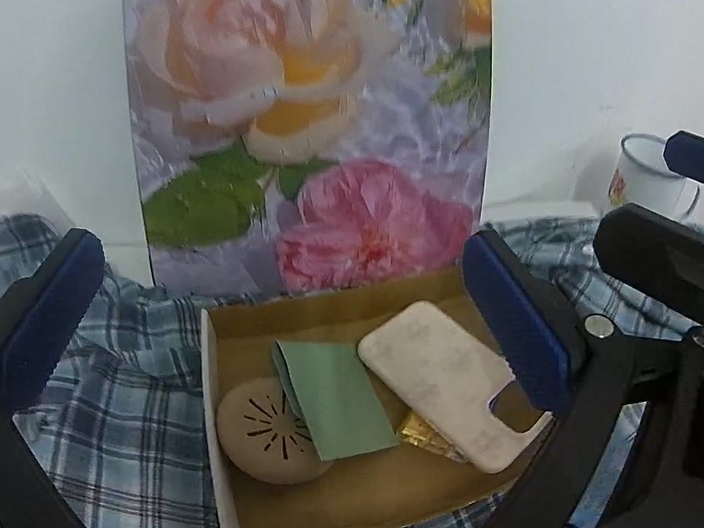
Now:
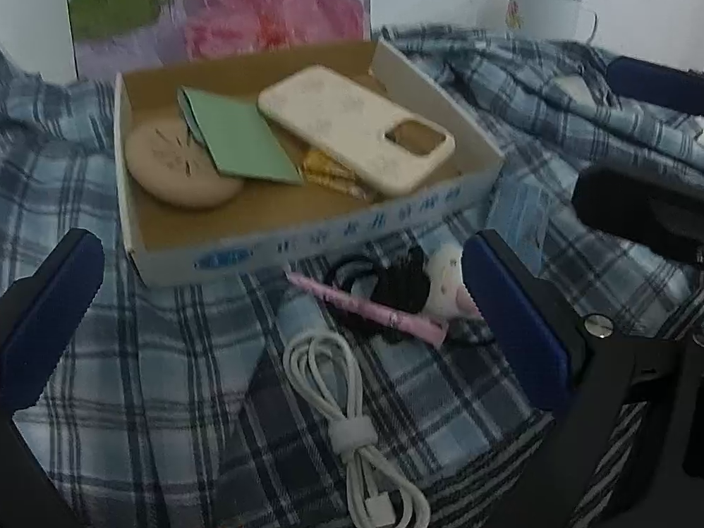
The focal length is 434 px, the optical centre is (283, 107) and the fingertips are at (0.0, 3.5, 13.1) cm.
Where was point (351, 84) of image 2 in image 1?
[458, 330]
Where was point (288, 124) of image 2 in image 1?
[390, 382]
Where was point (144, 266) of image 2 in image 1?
out of view
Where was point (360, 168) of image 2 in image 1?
[460, 445]
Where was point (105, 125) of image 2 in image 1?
[188, 361]
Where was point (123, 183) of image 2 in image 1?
[214, 452]
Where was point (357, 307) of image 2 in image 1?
out of view
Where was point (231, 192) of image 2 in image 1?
[326, 466]
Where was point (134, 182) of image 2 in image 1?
[226, 459]
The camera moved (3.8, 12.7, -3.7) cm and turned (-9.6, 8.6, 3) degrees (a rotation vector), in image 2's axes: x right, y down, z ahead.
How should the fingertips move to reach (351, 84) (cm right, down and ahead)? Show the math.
Same point in image 1: (458, 330)
Lens distortion: too large to triangulate
Depth ≈ 34.4 cm
Right of the camera = (x - centre x) × depth / focal length = (351 - 283) × 34.4 / 434 = 5.4 cm
Down from the camera = (y - centre y) × depth / focal length = (84 - 107) × 34.4 / 434 = -1.8 cm
From the fingertips = (right, down, depth) - fingertips = (5.4, -1.8, 34.4) - (0.0, 3.5, 13.1) = (5.4, -5.3, 21.3) cm
If I closed now, would that point be between the fingertips? no
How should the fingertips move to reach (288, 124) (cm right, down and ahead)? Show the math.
Same point in image 1: (390, 382)
Lens distortion: too large to triangulate
Depth ≈ 31.4 cm
Right of the camera = (x - centre x) × depth / focal length = (288 - 283) × 31.4 / 434 = 0.4 cm
Down from the camera = (y - centre y) × depth / focal length = (124 - 107) × 31.4 / 434 = 1.2 cm
From the fingertips = (right, down, depth) - fingertips = (0.4, 1.2, 31.4) - (0.0, 3.5, 13.1) = (0.4, -2.3, 18.3) cm
If I closed now, would that point be between the fingertips? no
